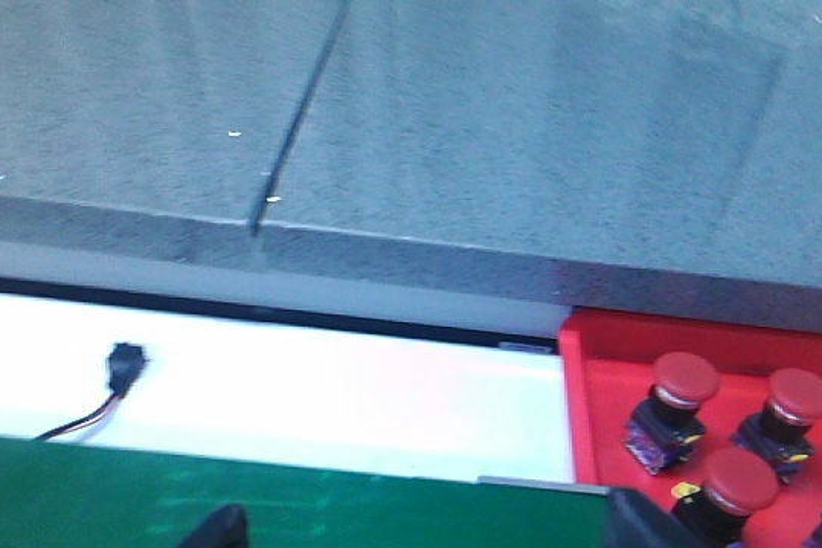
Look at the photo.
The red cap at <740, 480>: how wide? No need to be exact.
4 cm
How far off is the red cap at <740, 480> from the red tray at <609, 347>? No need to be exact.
17 cm
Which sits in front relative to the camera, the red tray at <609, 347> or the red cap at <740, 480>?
The red cap
